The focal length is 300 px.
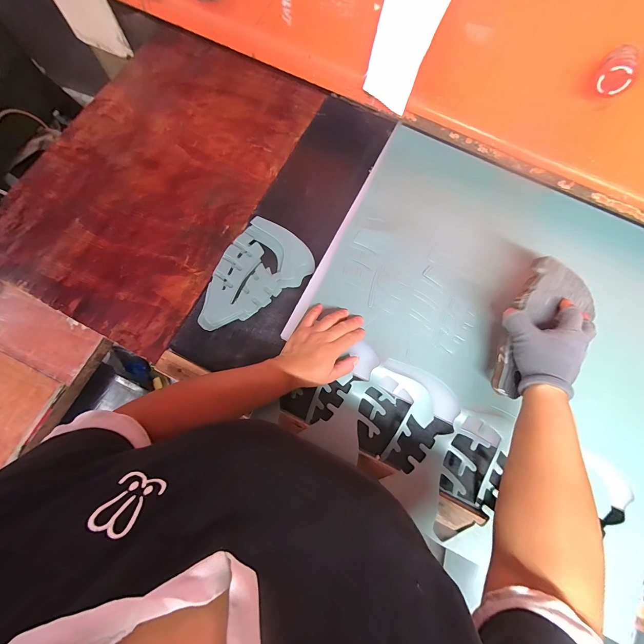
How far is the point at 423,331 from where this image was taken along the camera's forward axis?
1.542ft

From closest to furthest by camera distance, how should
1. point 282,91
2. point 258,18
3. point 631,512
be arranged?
point 631,512 < point 258,18 < point 282,91

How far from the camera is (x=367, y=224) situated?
0.516 m

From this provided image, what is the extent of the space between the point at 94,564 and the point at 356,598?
14.7 centimetres

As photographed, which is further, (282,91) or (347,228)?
(282,91)

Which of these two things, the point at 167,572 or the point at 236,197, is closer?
the point at 167,572

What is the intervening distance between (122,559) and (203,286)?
0.413 metres

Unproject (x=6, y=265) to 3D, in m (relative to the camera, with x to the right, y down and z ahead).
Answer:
(-0.541, -0.097, 0.521)

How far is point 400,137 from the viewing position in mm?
558

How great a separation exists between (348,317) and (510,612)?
0.341 m

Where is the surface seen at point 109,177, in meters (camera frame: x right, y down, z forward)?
(-0.397, -0.271, 0.567)

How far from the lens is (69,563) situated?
153 mm

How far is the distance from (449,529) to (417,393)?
0.184 m

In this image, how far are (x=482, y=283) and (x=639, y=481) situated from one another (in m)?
0.360

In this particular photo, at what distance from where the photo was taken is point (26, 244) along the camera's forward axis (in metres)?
0.529

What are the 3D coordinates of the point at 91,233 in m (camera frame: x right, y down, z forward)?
(-0.407, -0.157, 0.536)

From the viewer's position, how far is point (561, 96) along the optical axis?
406mm

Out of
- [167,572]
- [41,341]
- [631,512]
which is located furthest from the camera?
[41,341]

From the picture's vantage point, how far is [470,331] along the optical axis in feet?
1.530

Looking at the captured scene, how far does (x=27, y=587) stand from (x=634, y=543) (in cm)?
65.2

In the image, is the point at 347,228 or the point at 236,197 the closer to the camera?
the point at 347,228

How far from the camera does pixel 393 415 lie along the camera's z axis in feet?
1.520

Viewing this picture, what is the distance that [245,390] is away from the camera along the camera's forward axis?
0.396 m
